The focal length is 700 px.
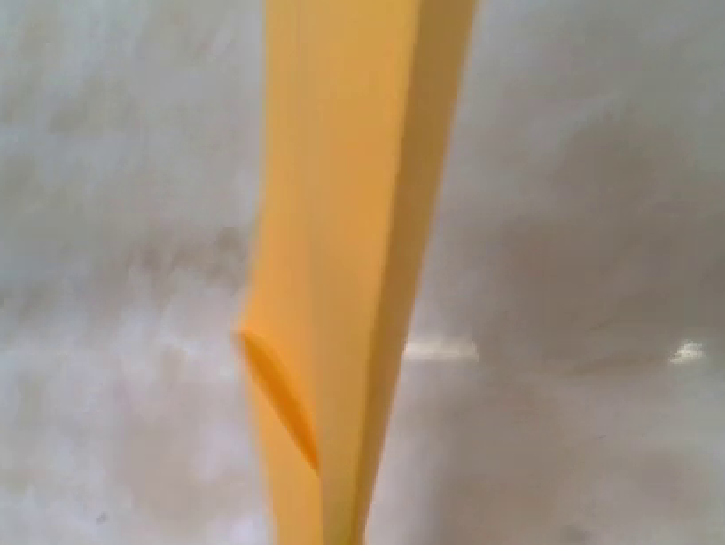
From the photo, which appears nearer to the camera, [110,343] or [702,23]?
[702,23]

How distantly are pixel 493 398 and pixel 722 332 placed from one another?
0.189ft

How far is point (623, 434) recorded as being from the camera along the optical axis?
173 mm

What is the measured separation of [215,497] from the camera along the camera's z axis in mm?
228

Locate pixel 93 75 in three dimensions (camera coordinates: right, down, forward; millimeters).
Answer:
(-103, -75, 268)

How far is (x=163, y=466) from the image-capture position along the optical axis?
23.9 cm

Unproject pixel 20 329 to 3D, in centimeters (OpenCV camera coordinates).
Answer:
(-14.1, 2.3, 27.9)

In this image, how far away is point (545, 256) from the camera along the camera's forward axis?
0.609 feet

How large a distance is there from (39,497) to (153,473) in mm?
64

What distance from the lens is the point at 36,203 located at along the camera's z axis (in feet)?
0.914

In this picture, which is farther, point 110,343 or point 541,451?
point 110,343

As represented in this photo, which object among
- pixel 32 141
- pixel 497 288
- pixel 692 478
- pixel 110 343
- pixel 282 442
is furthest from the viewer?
pixel 32 141

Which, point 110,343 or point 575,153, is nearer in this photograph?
point 575,153

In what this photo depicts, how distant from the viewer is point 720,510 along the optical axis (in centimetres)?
16.2

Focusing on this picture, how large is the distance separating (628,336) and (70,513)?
21.3cm

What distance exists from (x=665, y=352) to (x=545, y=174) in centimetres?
5.4

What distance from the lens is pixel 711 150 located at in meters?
0.171

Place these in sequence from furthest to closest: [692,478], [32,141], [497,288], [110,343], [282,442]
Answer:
[32,141] → [110,343] → [282,442] → [497,288] → [692,478]

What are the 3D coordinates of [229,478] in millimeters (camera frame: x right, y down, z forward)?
(-44, 69, 226)

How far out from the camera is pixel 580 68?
18.6 cm

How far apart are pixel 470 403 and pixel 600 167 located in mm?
70

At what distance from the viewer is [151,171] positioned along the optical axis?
9.87 inches
